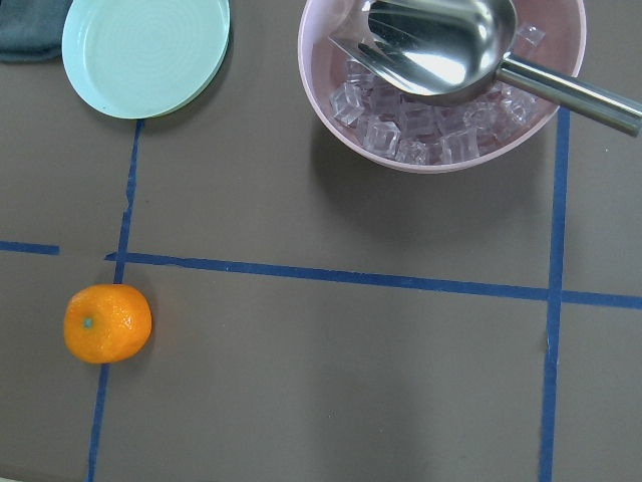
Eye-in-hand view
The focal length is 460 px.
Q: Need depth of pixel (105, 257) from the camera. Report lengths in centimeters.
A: 46.8 cm
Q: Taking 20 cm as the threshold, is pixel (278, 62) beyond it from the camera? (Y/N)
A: Y
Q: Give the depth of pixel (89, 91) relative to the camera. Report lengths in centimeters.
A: 48.0 cm
